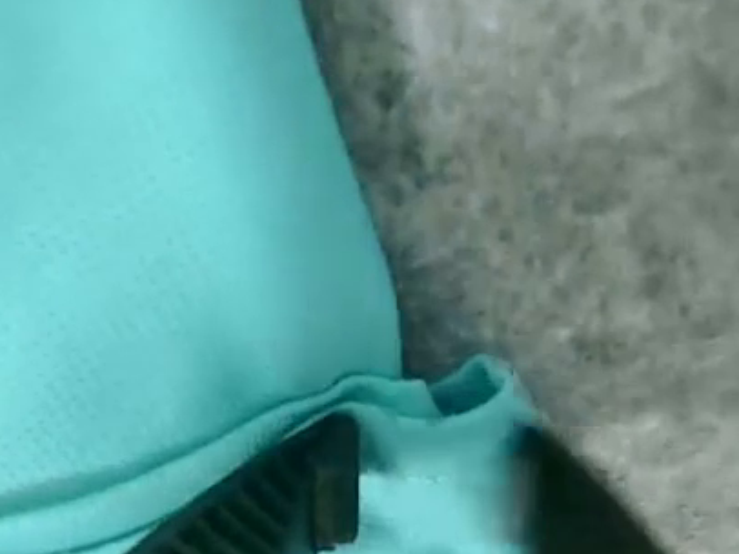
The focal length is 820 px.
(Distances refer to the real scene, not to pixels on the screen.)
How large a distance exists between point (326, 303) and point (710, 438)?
6.6 centimetres

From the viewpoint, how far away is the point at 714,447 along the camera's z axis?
0.128 meters

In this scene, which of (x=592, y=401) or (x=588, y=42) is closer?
(x=588, y=42)

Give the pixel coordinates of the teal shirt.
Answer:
(88, 199)

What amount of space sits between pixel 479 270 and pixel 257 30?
43 mm

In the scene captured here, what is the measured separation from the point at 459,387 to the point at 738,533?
0.061 meters

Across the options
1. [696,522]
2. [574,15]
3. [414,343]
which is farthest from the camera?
[696,522]

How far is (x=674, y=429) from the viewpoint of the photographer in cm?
12.6

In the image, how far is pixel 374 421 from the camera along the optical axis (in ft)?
0.383

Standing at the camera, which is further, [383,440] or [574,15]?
[383,440]

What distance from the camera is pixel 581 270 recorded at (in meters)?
0.113

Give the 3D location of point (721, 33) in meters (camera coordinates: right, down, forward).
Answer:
(0.041, -0.028, 0.095)

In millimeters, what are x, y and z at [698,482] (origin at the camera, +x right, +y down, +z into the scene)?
(54, 34, 132)

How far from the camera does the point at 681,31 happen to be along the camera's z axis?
0.095m

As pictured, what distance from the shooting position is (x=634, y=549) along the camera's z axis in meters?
0.097

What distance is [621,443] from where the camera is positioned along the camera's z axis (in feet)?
0.423

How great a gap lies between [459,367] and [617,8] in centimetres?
5.3

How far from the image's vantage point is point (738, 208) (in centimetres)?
10.6
